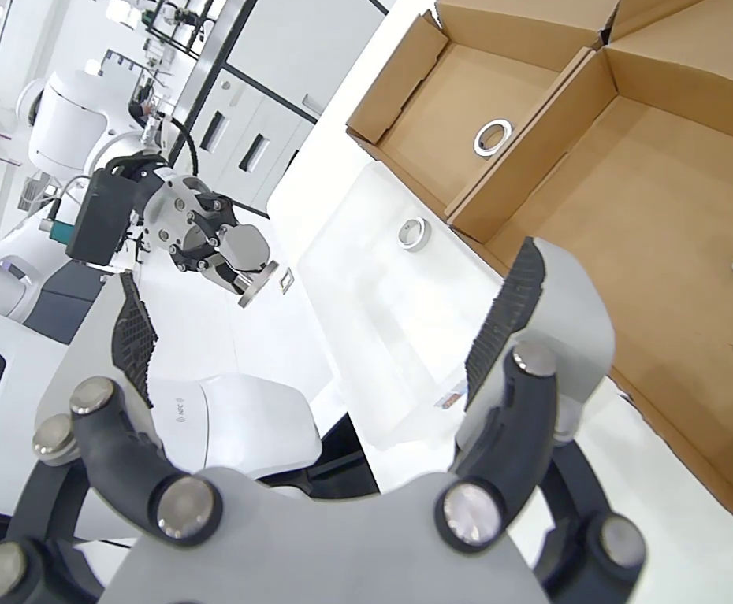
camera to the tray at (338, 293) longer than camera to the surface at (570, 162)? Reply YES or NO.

YES.

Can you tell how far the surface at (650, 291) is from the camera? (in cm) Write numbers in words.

Thirty-two centimetres.

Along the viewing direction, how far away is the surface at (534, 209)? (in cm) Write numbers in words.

Forty-one centimetres.

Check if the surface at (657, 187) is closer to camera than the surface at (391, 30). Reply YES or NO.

YES.

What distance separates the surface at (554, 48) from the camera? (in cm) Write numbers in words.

Forty centimetres.

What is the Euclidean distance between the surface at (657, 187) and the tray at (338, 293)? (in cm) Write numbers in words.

Forty-four centimetres.

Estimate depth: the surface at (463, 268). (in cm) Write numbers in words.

Forty-six centimetres.

